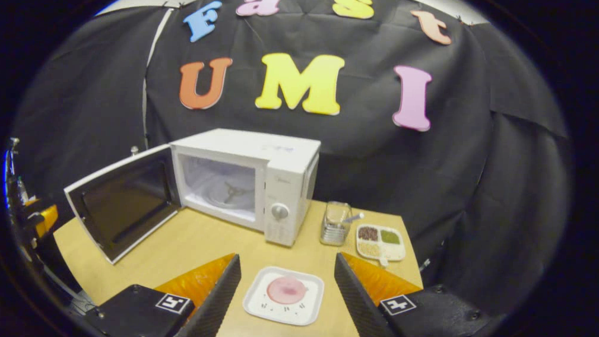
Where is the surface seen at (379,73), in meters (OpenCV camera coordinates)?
(0.339, -0.457, 0.648)

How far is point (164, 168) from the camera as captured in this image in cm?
45.8

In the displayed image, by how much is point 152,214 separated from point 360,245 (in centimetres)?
63.0

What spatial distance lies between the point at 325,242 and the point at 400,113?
0.633m

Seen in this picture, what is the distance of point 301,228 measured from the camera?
0.557 m

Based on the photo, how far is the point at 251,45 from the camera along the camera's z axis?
677mm

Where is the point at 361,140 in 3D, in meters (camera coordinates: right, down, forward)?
(0.260, -0.133, 0.750)

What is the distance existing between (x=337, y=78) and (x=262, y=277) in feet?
2.700

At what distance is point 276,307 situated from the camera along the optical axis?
278mm

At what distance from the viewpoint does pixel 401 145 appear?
2.344 feet

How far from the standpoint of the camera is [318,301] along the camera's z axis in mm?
299

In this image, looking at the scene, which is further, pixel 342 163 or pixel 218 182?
pixel 342 163

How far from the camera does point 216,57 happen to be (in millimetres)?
699

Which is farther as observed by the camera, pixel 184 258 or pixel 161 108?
pixel 161 108

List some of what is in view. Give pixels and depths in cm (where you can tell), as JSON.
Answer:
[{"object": "white microwave", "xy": [246, 181]}, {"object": "spoon", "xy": [355, 218], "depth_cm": 43.1}]

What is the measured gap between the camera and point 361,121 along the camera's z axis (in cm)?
72.8

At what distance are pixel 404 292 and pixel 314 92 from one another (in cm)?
79.4

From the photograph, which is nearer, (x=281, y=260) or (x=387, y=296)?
(x=387, y=296)
